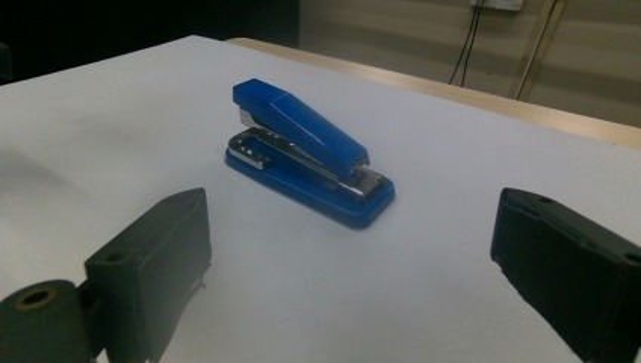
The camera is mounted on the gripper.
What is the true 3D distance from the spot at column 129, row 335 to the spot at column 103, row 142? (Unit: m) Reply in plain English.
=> My estimate is 0.287 meters.
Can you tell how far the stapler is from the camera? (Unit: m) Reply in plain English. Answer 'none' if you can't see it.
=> Roughly 0.230 meters from the viewpoint.
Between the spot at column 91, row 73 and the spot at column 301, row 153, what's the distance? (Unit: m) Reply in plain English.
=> It comes to 0.367 meters.
